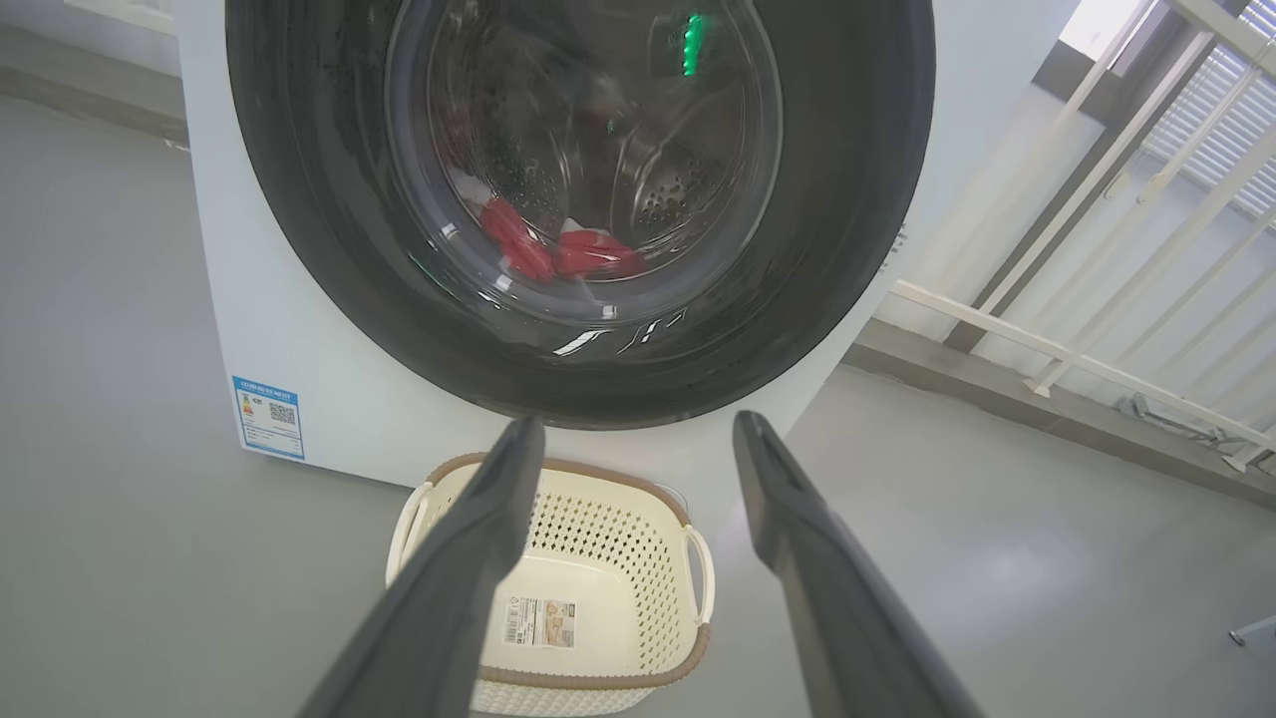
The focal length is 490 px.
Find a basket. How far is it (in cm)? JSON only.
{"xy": [595, 636], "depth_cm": 52.1}
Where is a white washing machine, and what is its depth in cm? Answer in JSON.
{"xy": [555, 200], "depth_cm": 47.3}
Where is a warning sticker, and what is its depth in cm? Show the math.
Position in the image: (538, 619)
Opposite edges: (505, 619), (573, 624)
Size in pixels = √((573 - 505)² + (624 - 619)²) = 68 px
Physical size ≈ 7.2 cm
Depth = focal length × physical size / size in pixels = 490 × 7.2 / 68 = 51.9 cm
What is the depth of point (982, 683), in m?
0.638
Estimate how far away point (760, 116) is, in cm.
36.0
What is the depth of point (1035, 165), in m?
1.185
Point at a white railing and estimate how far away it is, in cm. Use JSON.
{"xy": [1070, 352], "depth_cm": 146.3}
